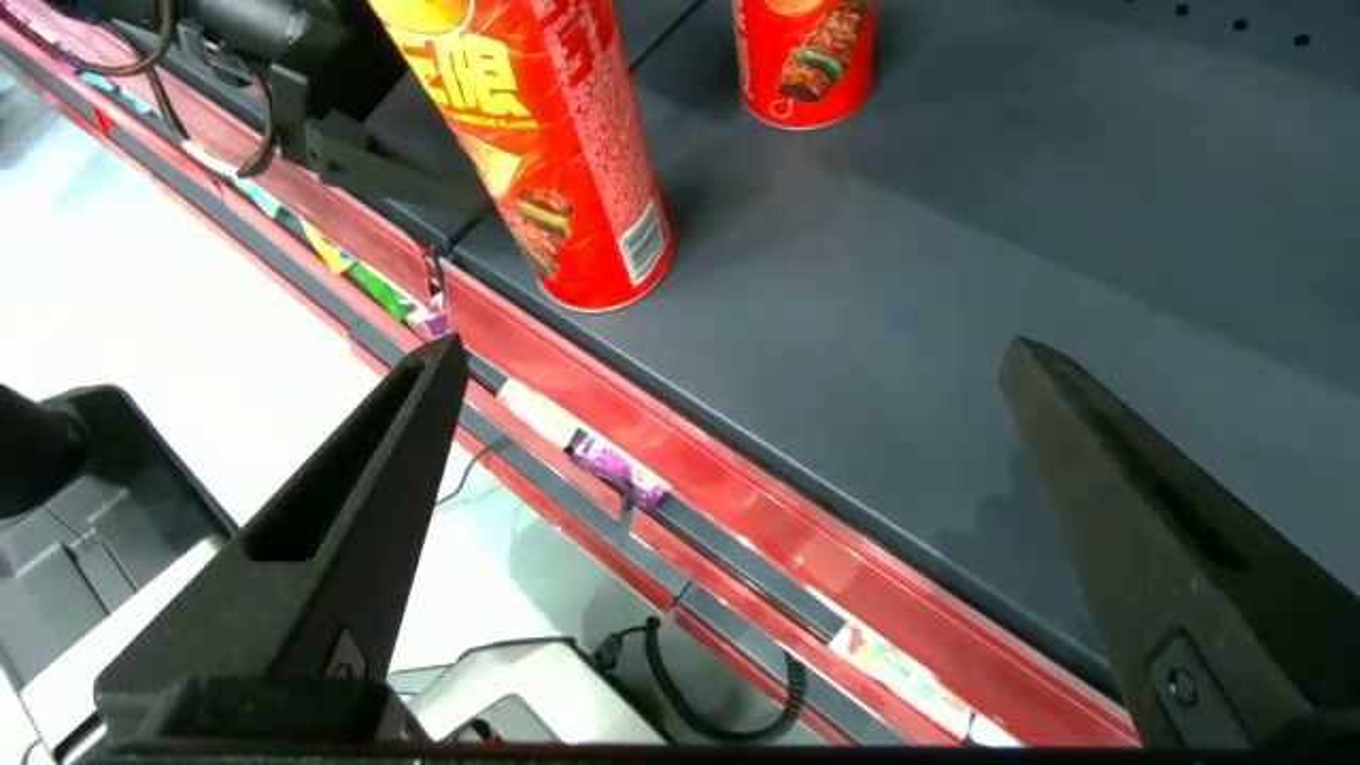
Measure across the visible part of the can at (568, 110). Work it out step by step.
Physical span ≈ 6.0 cm
Endpoints: (476, 166), (627, 75)
Apparent span = √((627 - 476)² + (166 - 75)²) = 176 px
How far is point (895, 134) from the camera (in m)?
0.341
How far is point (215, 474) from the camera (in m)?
1.392
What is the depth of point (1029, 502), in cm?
24.9
